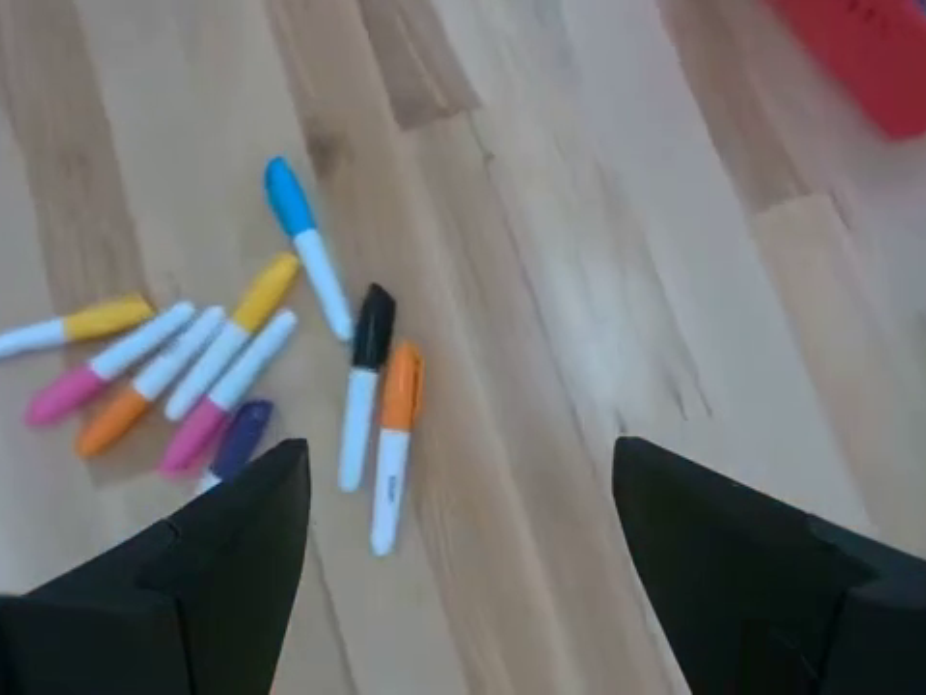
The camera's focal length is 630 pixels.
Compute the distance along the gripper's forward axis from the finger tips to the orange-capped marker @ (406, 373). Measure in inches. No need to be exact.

6 inches from the fingertips.

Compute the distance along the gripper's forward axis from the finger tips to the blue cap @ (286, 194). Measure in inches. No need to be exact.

7 inches from the fingertips.

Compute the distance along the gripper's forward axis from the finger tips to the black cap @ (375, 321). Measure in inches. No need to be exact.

6 inches from the fingertips.

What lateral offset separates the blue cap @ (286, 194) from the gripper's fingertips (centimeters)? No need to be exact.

Should be 6 centimeters to the left.

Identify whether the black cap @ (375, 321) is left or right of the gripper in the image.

It's left for the black cap @ (375, 321).

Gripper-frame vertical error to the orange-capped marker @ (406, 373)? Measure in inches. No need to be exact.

Move 2 inches down.

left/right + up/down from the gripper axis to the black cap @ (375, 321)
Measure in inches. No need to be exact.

Go 1 inch to the left and 1 inch down.

